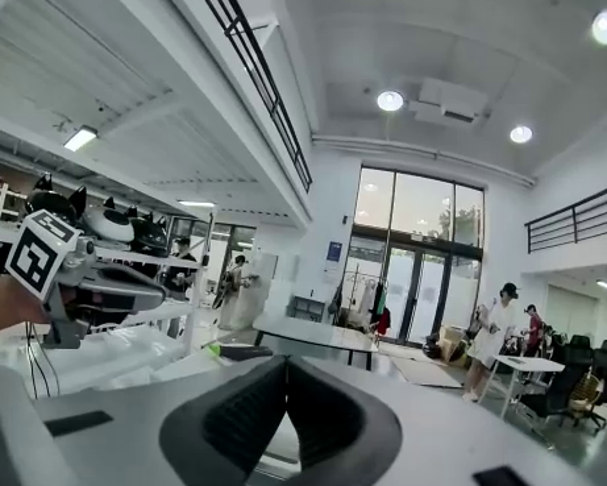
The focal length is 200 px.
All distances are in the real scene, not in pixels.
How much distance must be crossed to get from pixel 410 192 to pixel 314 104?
316.6cm

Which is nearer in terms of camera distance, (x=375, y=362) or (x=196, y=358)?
(x=196, y=358)

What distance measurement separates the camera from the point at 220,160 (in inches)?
103.96

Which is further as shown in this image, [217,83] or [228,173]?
[228,173]

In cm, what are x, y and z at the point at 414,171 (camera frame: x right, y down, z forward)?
(292.9, -190.8, 483.6)

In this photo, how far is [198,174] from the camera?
3184 mm

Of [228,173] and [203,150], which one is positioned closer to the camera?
[203,150]

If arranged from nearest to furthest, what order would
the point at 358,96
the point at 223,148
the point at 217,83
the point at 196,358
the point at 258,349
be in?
1. the point at 196,358
2. the point at 258,349
3. the point at 217,83
4. the point at 223,148
5. the point at 358,96

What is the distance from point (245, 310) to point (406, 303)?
373.5 cm

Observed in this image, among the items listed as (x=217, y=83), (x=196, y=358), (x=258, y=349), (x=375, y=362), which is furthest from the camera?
(x=375, y=362)

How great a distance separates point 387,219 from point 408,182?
4.051ft

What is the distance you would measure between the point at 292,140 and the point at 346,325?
12.896 ft

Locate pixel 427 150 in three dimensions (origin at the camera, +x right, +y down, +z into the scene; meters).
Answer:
(2.979, -2.245, 4.220)

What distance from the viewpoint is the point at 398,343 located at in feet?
13.566

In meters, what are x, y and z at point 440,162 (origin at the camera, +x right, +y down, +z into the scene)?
(3.492, -2.085, 4.428)

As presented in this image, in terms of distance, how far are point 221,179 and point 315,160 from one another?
106.97 inches

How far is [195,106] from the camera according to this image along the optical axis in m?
1.291

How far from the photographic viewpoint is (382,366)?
285.7 cm

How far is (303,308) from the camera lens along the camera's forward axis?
432.4 centimetres

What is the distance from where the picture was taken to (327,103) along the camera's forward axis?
461.7cm

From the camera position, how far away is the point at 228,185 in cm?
335.6

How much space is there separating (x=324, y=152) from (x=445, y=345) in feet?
17.832

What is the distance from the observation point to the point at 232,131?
1.629 metres
